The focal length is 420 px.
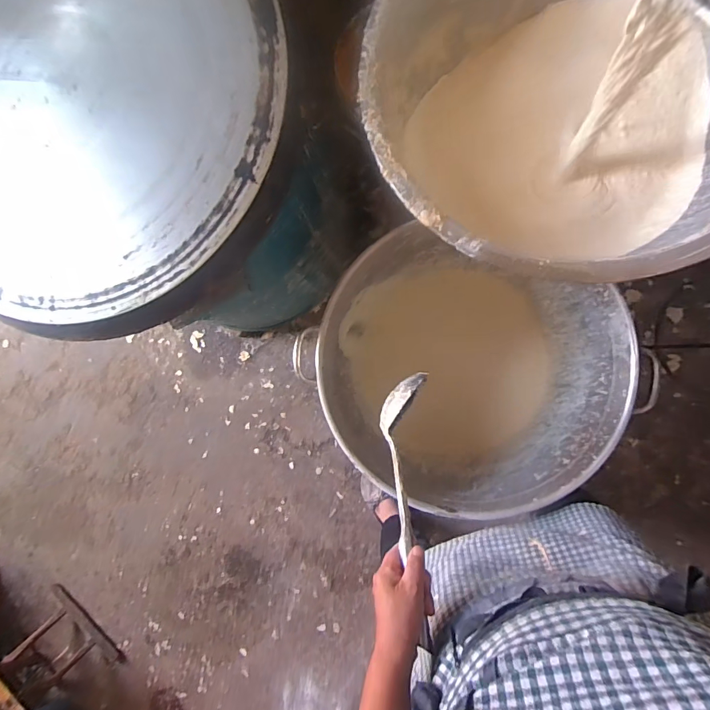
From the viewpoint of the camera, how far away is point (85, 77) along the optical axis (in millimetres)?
558

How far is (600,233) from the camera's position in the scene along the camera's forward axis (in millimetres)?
655

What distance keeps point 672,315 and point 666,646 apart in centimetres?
112.7

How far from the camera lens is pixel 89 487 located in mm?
1377

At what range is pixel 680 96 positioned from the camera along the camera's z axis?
638 mm

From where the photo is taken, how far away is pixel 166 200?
0.54 metres

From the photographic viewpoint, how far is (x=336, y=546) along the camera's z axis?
1243 mm

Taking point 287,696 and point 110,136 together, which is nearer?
point 110,136

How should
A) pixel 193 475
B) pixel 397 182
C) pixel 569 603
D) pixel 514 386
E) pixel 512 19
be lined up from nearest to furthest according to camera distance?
1. pixel 569 603
2. pixel 397 182
3. pixel 512 19
4. pixel 514 386
5. pixel 193 475

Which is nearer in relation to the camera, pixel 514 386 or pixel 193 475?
pixel 514 386

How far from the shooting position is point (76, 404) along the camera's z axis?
57.25 inches

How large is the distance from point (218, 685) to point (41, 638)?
0.60 metres

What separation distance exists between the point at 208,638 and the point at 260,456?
1.969 feet

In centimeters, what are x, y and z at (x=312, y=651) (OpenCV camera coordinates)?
(-12.8, 89.4, 125.3)

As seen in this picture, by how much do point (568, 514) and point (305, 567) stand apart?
0.86 meters

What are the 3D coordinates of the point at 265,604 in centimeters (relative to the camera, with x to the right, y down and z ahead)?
(-27.6, 76.8, 127.8)

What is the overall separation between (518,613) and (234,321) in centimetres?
79.6

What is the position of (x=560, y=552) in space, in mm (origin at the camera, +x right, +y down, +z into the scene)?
(294, 283, 596)

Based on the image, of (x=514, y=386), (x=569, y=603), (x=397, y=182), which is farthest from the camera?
(x=514, y=386)

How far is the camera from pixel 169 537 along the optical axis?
4.337 feet

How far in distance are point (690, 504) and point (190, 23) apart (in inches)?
59.37

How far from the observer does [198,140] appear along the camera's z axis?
53.1 cm

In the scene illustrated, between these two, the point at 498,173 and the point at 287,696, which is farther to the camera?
the point at 287,696
